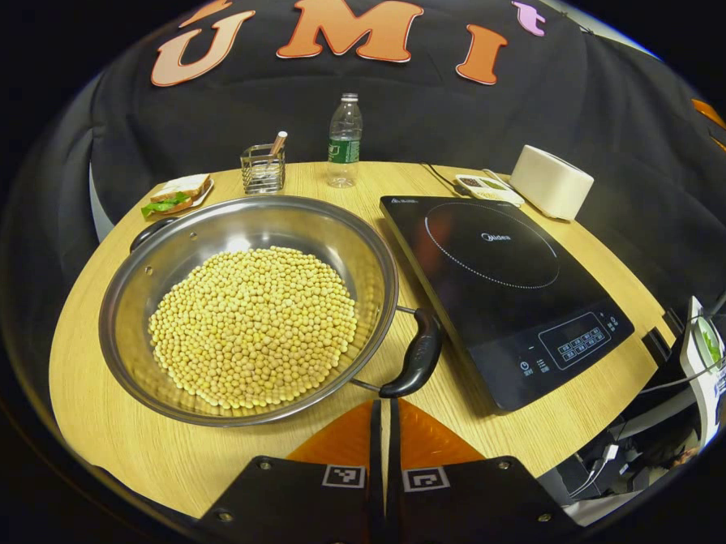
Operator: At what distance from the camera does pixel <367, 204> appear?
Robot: 472 millimeters
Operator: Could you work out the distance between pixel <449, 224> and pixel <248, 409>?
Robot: 335 millimeters
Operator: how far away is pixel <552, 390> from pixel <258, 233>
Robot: 373 millimeters
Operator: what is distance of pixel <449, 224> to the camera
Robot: 335 millimeters
